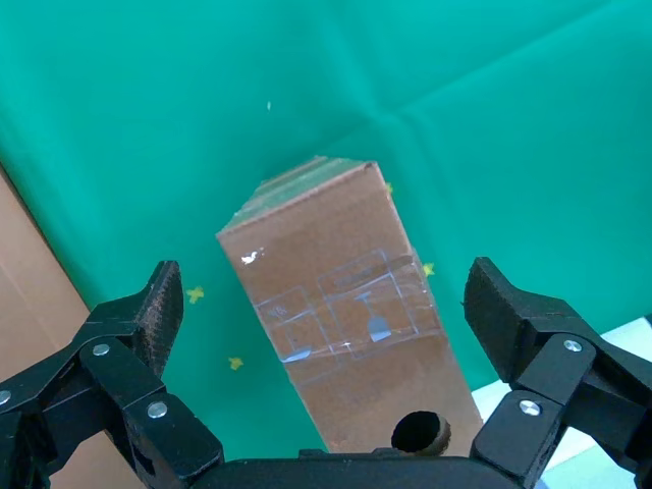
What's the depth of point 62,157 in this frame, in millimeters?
343 millimeters
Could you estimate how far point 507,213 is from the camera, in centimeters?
38.9 centimeters
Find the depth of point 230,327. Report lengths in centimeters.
39.7 centimeters
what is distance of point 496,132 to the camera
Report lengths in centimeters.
37.0 centimeters
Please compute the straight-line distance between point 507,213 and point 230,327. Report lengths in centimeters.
26.2 centimeters
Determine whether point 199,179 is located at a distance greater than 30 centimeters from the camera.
yes
